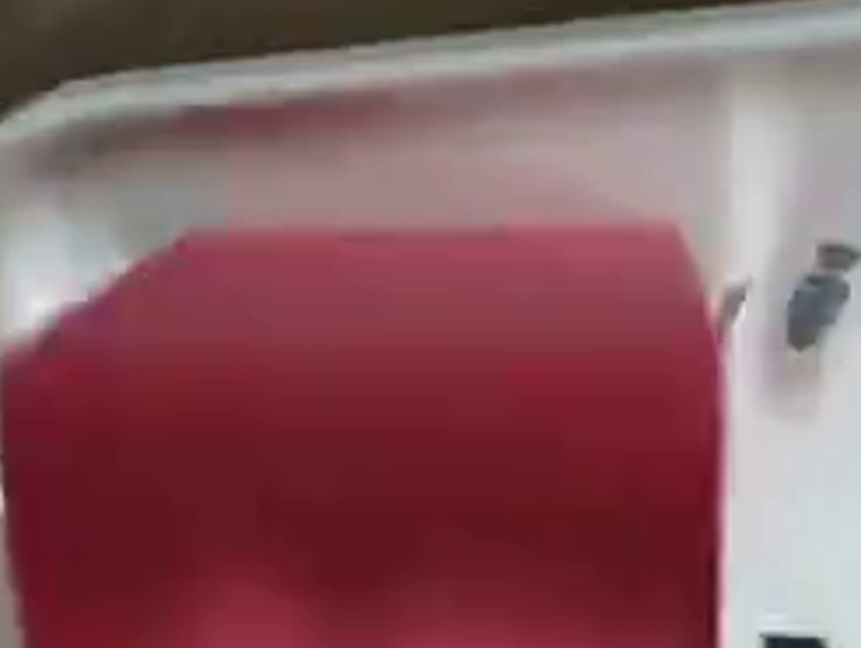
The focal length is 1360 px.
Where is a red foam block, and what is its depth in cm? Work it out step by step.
Pixel: (369, 590)
Edge pixels: (22, 612), (719, 612)
Apparent size = 719 - 22 = 697 px
Physical size ~ 5.8 cm
Depth = focal length * physical size / apparent size = 1360 * 5.8 / 697 = 11.3 cm
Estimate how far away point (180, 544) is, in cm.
10.9
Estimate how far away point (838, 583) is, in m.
0.194
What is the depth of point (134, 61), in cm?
15.5
